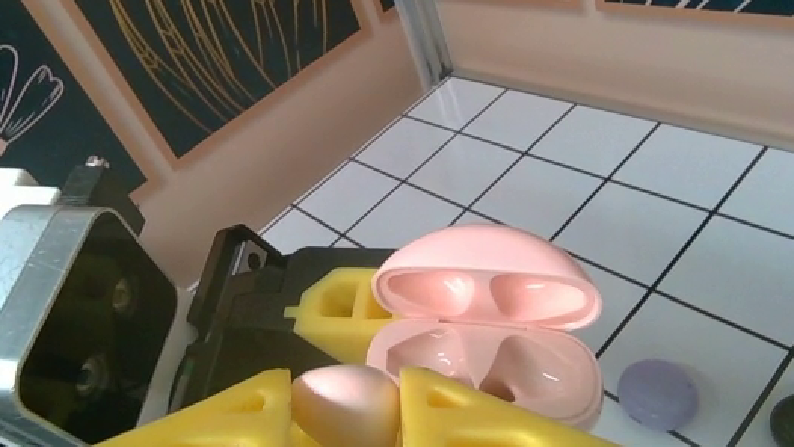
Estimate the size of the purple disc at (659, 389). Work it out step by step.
Physical span ≈ 4.7 cm
Edge pixels: (647, 426), (668, 363)
Apparent span = √((668 - 647)² + (426 - 363)²) = 66 px
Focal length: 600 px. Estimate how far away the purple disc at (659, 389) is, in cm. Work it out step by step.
Depth = focal length · physical span / apparent span = 600 · 4.7 / 66 = 42.7 cm
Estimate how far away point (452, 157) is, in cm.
70.9
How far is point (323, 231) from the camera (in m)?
0.691
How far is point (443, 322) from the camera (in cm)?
13.3
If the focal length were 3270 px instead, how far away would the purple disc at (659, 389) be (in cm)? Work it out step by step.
Depth = focal length · physical span / apparent span = 3270 · 4.7 / 66 = 232.9 cm
